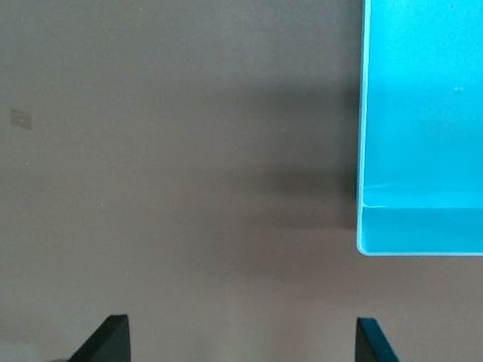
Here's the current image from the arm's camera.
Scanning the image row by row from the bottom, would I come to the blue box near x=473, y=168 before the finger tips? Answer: no
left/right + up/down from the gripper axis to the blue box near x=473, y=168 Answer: right 26.2 centimeters; up 4.7 centimeters
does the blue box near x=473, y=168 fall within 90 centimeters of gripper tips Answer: yes
